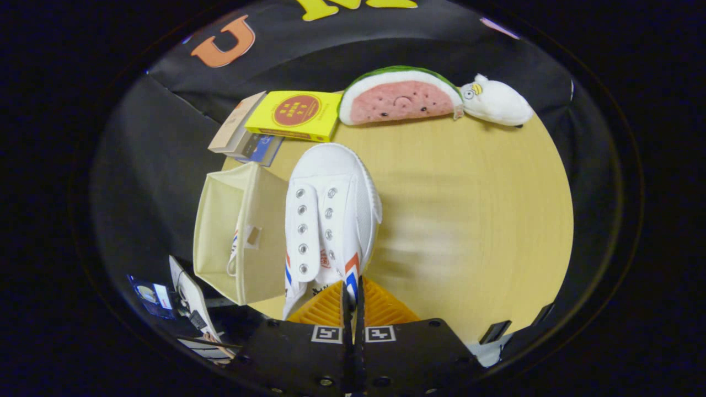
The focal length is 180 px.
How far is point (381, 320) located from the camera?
76mm

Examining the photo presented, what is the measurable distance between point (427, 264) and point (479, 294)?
0.106 meters

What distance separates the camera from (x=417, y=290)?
200mm

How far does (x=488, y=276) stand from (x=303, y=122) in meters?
0.439

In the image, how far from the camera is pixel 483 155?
0.235 metres

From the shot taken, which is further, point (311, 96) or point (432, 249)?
point (311, 96)

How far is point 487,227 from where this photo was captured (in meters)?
0.207

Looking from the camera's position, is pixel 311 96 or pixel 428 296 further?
pixel 311 96

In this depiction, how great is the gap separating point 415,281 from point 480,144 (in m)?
0.277

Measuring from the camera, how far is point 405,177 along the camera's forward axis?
259mm

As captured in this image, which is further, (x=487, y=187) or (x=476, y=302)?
(x=487, y=187)

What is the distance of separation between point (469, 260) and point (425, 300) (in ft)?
0.286

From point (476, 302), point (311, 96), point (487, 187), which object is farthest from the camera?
point (311, 96)

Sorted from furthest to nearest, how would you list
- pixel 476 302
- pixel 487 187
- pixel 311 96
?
pixel 311 96 → pixel 487 187 → pixel 476 302

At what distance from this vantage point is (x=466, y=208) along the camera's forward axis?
22.3cm

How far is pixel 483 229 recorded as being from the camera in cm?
20.8

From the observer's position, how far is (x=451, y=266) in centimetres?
20.2

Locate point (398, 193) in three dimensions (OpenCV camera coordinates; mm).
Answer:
(59, -15, 254)

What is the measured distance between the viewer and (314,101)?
0.306 m

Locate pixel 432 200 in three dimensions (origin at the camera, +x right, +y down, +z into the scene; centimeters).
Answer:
(10.6, -0.3, 23.9)

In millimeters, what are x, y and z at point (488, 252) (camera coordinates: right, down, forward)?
(190, 83, 197)

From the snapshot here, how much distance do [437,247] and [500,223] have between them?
0.114 meters

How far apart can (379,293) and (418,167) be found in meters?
0.216
